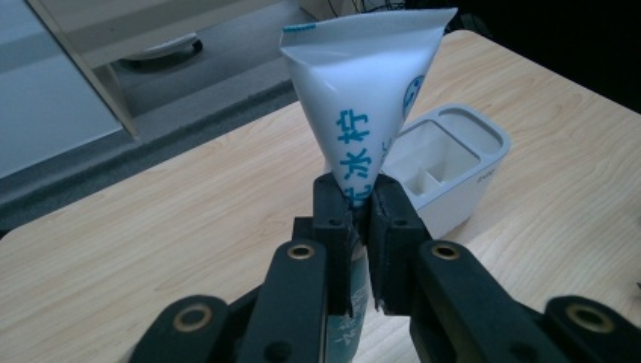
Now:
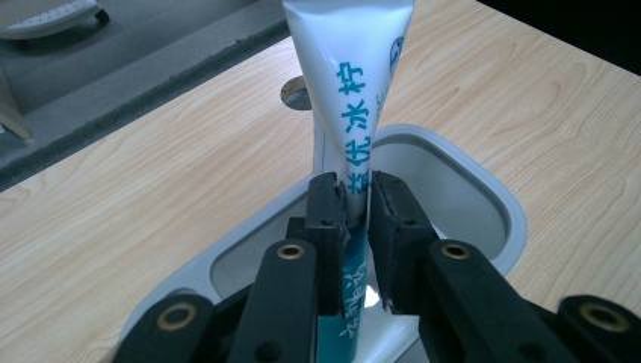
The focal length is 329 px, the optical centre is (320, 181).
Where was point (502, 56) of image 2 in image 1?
[524, 86]
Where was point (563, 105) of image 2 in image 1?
[562, 118]
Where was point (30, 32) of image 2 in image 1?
[146, 55]
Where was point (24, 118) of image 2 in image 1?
[133, 120]
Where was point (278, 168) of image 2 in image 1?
hidden
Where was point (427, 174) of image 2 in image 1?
[467, 129]
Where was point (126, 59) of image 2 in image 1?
[213, 80]
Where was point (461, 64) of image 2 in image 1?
[494, 89]
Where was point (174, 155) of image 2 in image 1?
[306, 130]
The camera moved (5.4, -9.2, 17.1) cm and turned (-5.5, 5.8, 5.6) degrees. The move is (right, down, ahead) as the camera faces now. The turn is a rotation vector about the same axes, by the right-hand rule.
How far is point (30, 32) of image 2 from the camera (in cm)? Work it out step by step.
In image 1: (146, 55)
Lens distortion: small
Corrected for the turn = (146, 55) rotated by (5.5, -5.8, -5.6) degrees = (77, 29)
Disparity in x = 77 - 30 = 47 px
Pixels from centre = 77 - 320 = -243 px
Depth = (focal length · move right - pixels from centre · move ahead) / disparity = (329 · 5.4 - (-243) · 17.1) / 47 = (1776.6 - (-4155.3)) / 47 = 5931.9 / 47 = 126.2 cm
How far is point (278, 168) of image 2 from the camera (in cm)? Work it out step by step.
In image 1: hidden, so can't triangulate
Estimated depth ≈ 27.9 cm
